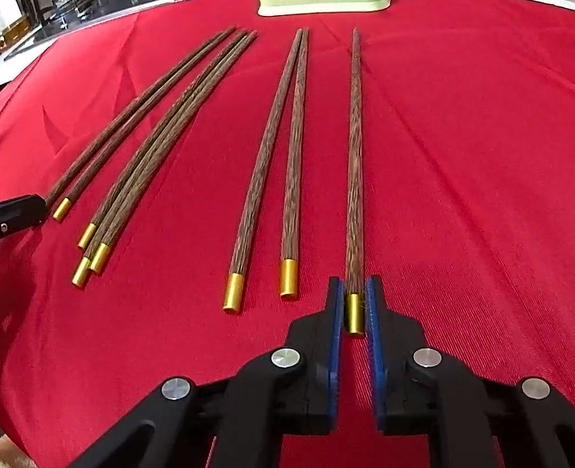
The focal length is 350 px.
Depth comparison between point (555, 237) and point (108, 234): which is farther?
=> point (108, 234)
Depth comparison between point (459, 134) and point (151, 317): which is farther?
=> point (459, 134)
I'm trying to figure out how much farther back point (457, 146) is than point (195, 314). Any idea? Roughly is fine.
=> about 24 mm
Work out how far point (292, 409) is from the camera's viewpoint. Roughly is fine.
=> about 69 mm
